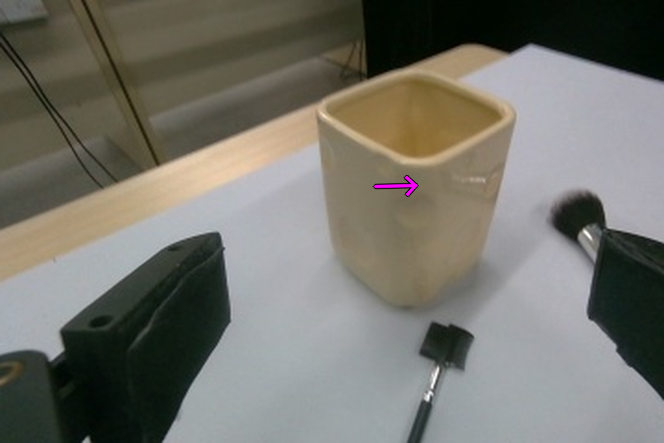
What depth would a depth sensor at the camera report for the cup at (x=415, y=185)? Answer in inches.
6.8
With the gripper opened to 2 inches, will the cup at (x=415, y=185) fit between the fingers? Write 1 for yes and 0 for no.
0
